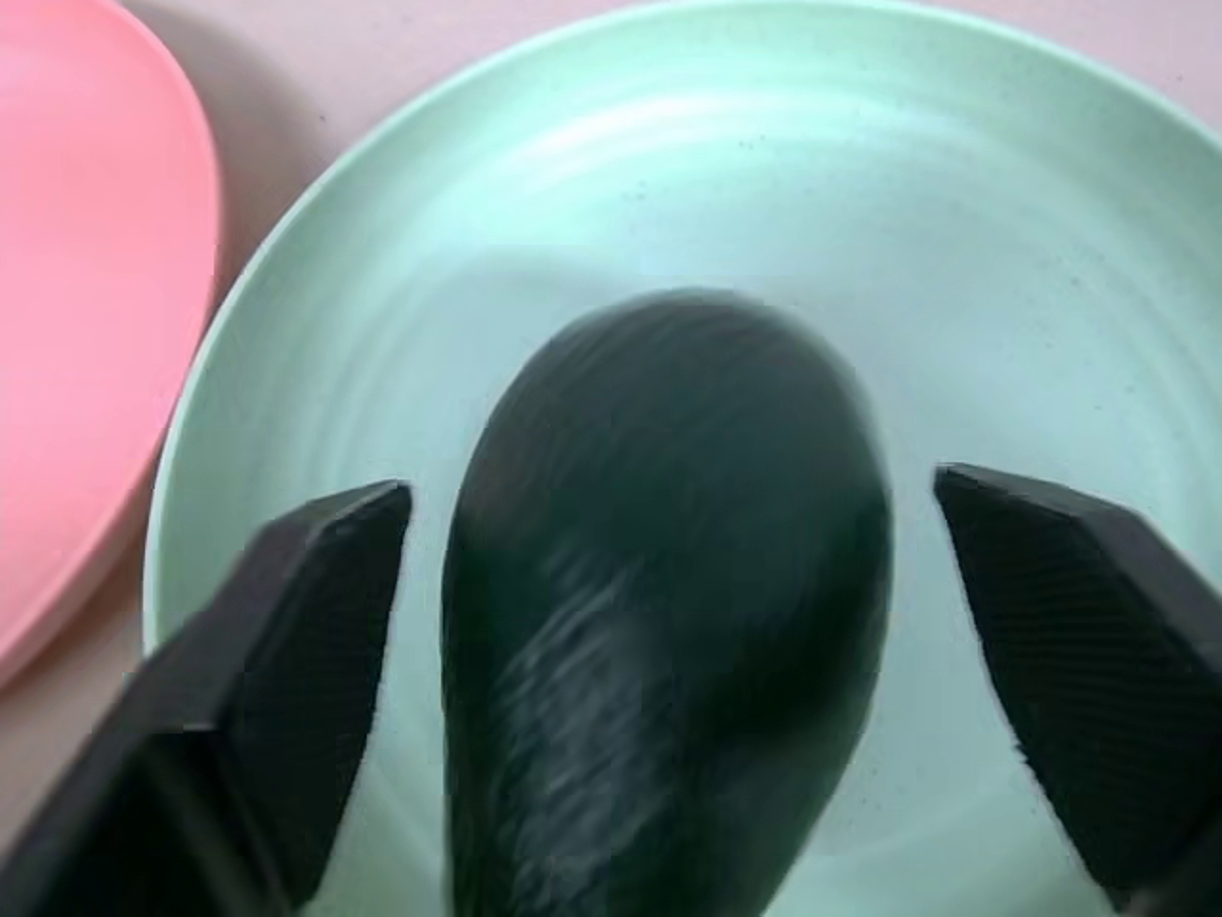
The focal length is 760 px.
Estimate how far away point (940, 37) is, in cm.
14.8
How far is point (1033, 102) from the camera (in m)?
0.146
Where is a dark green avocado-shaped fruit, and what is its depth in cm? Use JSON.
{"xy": [669, 595], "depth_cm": 7.5}
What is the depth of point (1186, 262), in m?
0.136
